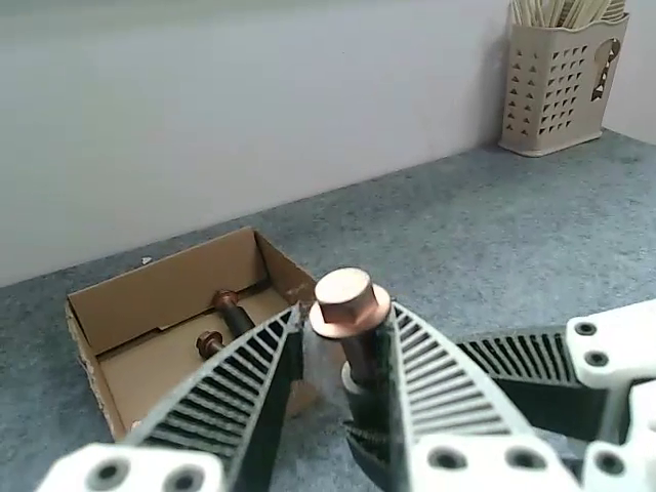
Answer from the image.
- the surface at [23, 109] distance to camera: 15.4 inches
- far object the surface at [545, 358] vs the surface at [335, 163]: The surface at [335, 163]
- Euclidean distance the surface at [545, 358] to the beige holder at [560, 87]: 21.8 inches
- lens-to-beige holder at [560, 87] distance: 22.8 inches
